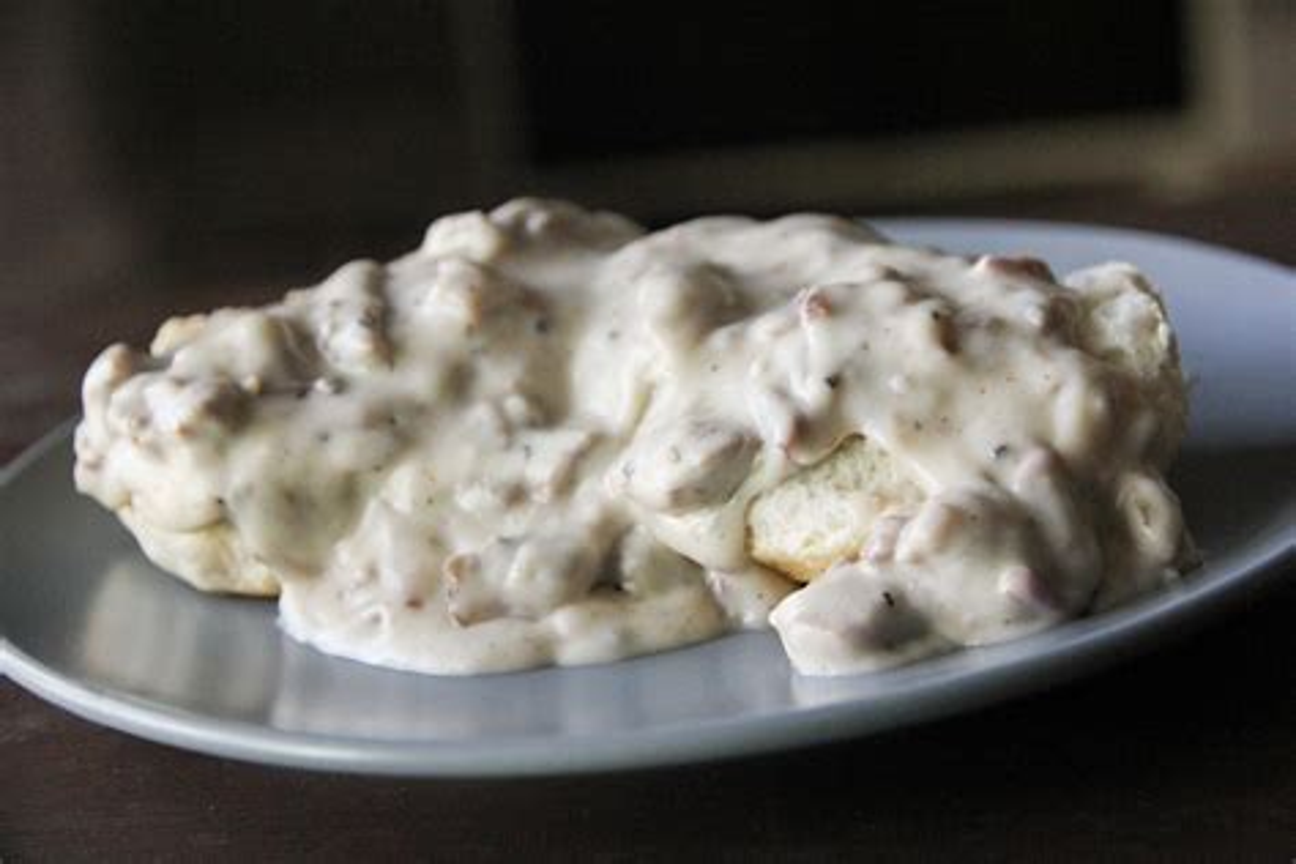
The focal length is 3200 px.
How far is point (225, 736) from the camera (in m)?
0.440
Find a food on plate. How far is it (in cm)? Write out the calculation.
Position in the image: (660, 447)
Edge pixels: (77, 447), (1177, 438)
Apparent size = √((1177 - 77)² + (447 - 438)²) = 1100 px
Physical size ≈ 16.5 cm
Depth = focal length · physical size / apparent size = 3200 · 16.5 / 1100 = 48.0 cm
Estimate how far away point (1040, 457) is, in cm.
45.3
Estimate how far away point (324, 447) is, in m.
0.492
